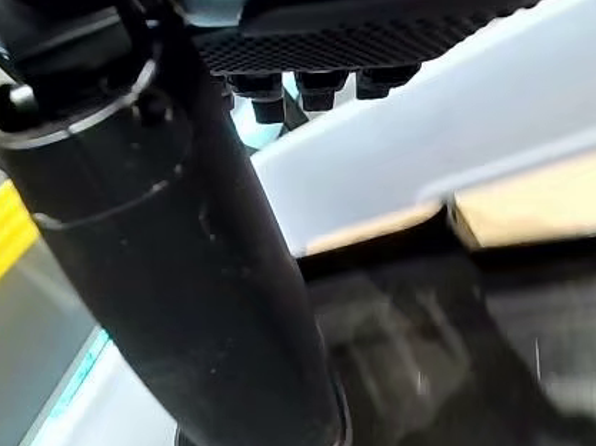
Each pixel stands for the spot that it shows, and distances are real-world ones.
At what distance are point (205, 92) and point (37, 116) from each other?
0.020m

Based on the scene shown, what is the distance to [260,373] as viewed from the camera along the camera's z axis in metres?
0.068

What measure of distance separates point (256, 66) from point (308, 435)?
0.218 feet

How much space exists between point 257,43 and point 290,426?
64 millimetres

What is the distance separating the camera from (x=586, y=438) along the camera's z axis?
128 millimetres

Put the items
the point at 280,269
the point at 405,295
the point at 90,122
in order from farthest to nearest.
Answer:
the point at 405,295
the point at 280,269
the point at 90,122

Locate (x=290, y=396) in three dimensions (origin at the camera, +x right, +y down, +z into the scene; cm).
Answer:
(-0.1, 2.9, 7.2)

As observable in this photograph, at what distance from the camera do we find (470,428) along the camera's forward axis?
147 mm

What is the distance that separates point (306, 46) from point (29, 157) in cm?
4.2

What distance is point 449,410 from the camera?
15.5 centimetres

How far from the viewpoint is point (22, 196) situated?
0.051m

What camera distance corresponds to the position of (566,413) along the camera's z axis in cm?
13.5

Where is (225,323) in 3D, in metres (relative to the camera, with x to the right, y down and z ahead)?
(-0.011, 0.014, 0.062)

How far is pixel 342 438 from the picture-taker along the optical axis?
0.286ft

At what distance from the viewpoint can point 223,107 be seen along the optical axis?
59mm

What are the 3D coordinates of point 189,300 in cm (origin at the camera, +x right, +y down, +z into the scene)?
(-1.5, 1.1, 5.8)

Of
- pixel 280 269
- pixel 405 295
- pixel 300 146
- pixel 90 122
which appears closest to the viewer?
pixel 90 122

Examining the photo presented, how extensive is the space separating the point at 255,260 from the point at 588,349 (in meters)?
0.136

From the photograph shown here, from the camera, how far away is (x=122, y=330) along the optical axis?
0.060 metres

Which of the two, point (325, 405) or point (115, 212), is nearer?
point (115, 212)

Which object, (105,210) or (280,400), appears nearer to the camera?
(105,210)

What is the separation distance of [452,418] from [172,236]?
0.451 feet

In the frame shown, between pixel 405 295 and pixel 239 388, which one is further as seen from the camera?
pixel 405 295
